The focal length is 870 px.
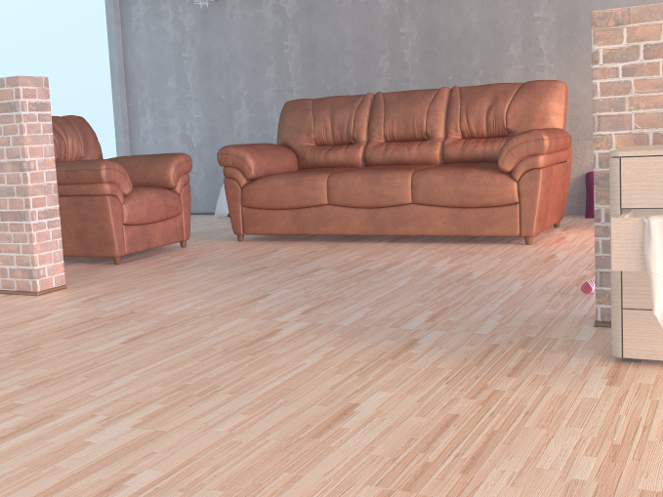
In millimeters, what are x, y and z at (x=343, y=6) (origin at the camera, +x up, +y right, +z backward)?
(1996, 95, -7127)

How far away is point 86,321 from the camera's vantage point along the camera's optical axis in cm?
347

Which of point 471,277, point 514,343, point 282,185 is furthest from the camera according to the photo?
point 282,185

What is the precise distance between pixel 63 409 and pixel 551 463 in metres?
1.28

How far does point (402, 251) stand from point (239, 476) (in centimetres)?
328

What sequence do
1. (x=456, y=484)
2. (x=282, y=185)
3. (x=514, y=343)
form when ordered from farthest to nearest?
(x=282, y=185)
(x=514, y=343)
(x=456, y=484)

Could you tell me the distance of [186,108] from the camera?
7.91 meters

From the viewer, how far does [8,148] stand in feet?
13.3

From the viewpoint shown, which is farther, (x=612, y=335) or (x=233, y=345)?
(x=233, y=345)

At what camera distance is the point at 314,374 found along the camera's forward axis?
2.59 meters

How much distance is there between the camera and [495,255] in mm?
4724

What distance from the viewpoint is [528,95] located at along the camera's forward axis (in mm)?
5649

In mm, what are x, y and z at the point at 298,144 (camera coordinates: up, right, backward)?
(755, -244, -6298)

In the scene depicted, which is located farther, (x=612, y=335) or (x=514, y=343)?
(x=514, y=343)

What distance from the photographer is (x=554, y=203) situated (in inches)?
212

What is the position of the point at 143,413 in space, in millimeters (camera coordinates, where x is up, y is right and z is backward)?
(-439, -501, -2280)

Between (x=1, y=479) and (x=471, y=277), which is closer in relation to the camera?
(x=1, y=479)

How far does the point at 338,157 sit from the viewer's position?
19.9 ft

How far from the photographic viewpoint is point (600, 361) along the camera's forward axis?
2.61 meters

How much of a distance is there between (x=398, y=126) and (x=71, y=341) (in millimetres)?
3385

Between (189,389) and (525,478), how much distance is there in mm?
1062

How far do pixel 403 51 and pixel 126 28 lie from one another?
2794 mm

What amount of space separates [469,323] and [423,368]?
602 millimetres
